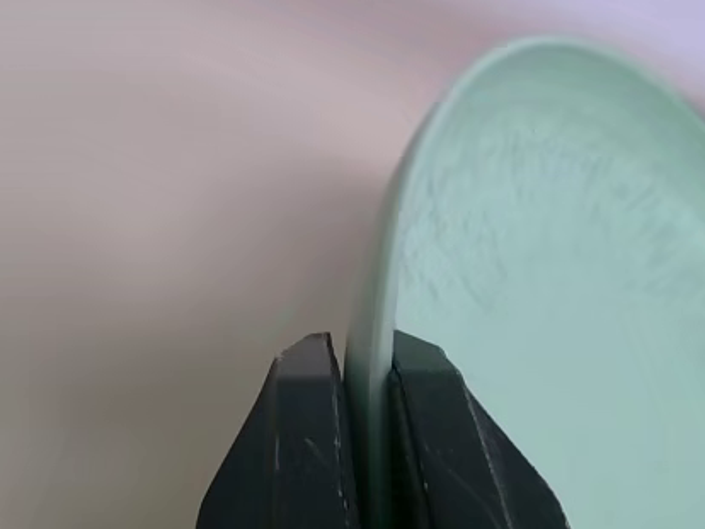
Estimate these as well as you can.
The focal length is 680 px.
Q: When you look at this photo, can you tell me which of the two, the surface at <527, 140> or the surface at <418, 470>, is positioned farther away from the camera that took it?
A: the surface at <527, 140>
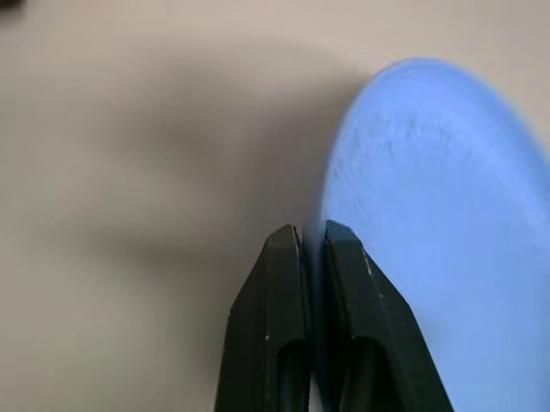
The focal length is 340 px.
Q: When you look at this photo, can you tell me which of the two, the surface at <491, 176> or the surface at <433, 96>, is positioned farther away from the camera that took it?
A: the surface at <491, 176>
